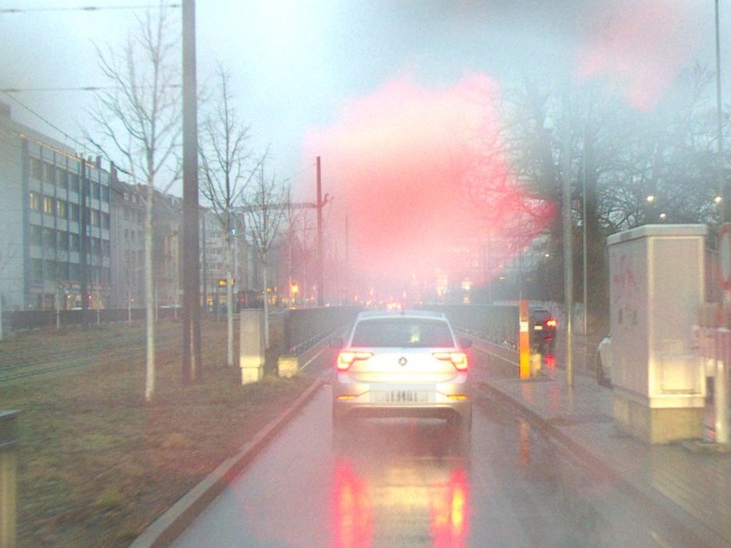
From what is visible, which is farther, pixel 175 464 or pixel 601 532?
pixel 601 532

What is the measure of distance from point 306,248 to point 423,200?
45053 mm

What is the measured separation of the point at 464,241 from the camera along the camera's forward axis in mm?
14381

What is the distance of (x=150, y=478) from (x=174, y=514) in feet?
6.13

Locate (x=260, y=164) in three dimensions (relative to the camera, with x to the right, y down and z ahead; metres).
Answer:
(-2.45, -2.45, 29.72)

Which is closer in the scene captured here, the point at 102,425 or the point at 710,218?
the point at 710,218

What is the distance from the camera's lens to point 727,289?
10.9 metres

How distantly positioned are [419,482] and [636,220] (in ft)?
12.6

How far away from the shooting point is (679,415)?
495 inches

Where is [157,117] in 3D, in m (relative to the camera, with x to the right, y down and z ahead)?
(-3.15, -2.27, 19.44)

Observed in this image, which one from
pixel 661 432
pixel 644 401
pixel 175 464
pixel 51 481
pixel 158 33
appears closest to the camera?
pixel 51 481

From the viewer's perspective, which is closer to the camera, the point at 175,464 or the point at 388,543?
the point at 175,464

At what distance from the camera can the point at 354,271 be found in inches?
565

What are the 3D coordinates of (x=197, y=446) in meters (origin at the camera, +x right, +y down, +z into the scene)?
(-1.64, 1.62, 12.51)

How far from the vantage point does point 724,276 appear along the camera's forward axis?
11097 millimetres

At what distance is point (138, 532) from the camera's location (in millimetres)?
7852

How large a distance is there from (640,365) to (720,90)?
11.0 feet

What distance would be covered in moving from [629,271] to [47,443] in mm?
6558

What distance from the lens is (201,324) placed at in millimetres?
25532

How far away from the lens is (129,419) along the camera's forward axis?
53.3 ft

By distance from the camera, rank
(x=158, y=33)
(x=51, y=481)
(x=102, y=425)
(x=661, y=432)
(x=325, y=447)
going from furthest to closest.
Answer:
1. (x=158, y=33)
2. (x=102, y=425)
3. (x=325, y=447)
4. (x=661, y=432)
5. (x=51, y=481)

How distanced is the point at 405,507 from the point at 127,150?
784 cm

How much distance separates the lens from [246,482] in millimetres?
11023
